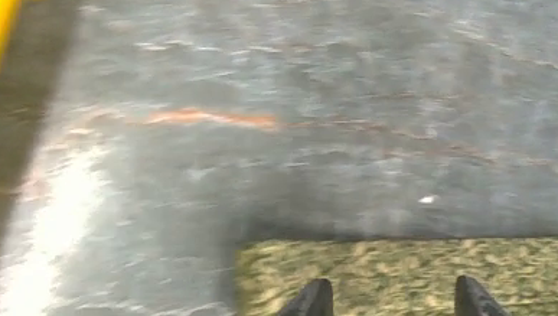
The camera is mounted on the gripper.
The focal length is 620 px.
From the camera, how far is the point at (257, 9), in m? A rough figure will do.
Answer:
about 0.29 m
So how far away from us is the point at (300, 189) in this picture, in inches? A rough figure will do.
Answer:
about 11 in
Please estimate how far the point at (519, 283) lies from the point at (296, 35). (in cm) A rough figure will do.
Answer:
about 16 cm
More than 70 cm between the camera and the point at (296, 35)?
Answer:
no
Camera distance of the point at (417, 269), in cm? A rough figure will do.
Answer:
about 28 cm
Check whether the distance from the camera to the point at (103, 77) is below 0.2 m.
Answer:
no
